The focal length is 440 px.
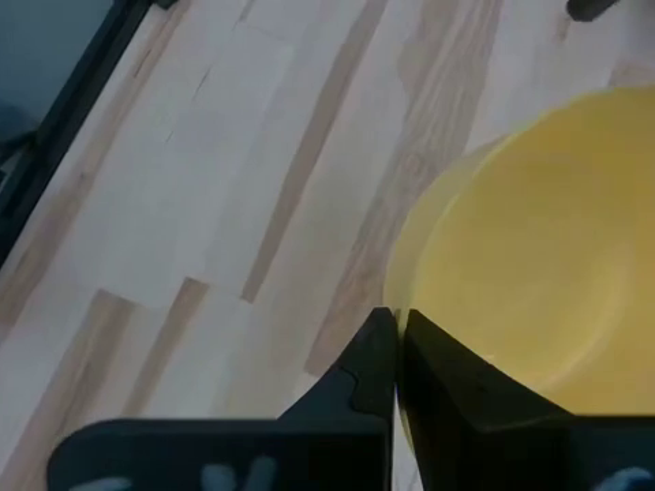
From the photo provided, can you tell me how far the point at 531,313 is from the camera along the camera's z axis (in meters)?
0.151

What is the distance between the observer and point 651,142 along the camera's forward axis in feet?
0.392

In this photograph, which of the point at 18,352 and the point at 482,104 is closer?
the point at 18,352

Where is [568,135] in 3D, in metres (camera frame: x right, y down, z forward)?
(0.071, -0.033, 0.127)

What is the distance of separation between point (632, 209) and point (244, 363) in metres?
0.215

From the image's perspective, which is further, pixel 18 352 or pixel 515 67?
pixel 515 67

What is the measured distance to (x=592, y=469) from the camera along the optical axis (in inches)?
1.39

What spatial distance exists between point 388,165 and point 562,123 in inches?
7.07

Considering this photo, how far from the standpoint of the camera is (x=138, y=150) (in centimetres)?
28.5

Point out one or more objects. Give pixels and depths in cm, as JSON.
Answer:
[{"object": "plain yellow mini bowl", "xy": [598, 259], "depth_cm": 14.9}]

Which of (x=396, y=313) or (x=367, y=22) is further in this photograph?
(x=367, y=22)

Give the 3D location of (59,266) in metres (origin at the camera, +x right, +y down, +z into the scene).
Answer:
(-0.157, 0.012, 0.269)

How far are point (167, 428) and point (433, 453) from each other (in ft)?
0.173

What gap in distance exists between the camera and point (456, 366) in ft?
0.238

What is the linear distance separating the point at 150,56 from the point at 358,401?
11.79 inches

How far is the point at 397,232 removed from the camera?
0.290 meters

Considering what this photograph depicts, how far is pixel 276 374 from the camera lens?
27.0 cm

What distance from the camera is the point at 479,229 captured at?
140 millimetres
